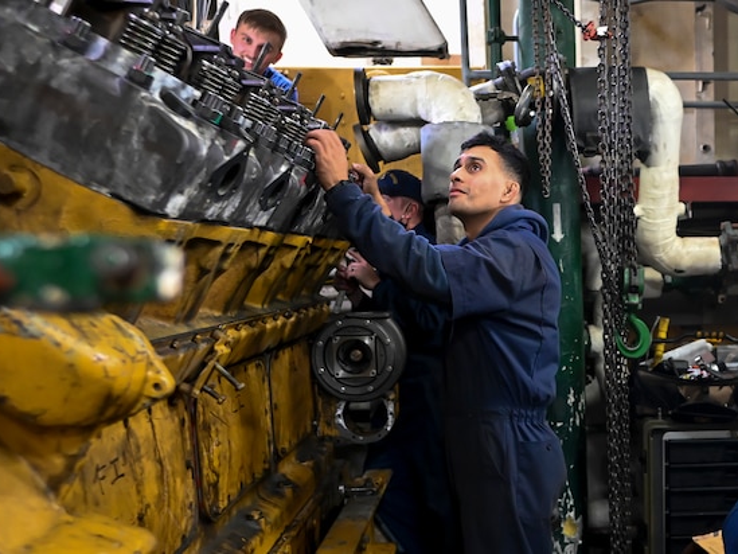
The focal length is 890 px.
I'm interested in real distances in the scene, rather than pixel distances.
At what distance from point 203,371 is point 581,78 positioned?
2109mm

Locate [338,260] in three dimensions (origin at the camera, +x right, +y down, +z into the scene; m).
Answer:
(-0.10, -0.06, 2.95)

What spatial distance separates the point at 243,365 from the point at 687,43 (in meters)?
5.12

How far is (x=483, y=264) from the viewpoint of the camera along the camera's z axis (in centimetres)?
227

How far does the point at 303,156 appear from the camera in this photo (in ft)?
6.97

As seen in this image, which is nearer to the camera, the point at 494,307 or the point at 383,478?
the point at 494,307

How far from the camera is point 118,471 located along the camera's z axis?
1.37 meters

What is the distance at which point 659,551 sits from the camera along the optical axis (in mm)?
3358

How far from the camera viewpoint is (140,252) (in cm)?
37

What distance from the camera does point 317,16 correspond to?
10.8ft

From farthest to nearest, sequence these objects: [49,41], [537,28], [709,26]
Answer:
[709,26]
[537,28]
[49,41]

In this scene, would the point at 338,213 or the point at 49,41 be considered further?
the point at 338,213

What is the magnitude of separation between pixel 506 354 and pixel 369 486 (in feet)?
2.27

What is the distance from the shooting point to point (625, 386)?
305cm

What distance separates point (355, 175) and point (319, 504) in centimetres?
96

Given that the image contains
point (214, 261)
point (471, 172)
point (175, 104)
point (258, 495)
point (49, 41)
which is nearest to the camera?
point (49, 41)

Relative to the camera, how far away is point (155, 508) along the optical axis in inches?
59.0

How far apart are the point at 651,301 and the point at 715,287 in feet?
1.46

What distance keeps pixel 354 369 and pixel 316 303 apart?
10.0 inches

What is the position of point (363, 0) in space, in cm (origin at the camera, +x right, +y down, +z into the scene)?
(-2, -101, 326)

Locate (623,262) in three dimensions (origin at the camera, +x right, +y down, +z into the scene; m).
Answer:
(0.88, -0.05, 3.11)

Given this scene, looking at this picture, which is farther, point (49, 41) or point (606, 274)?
point (606, 274)

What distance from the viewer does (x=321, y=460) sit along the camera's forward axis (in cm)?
266
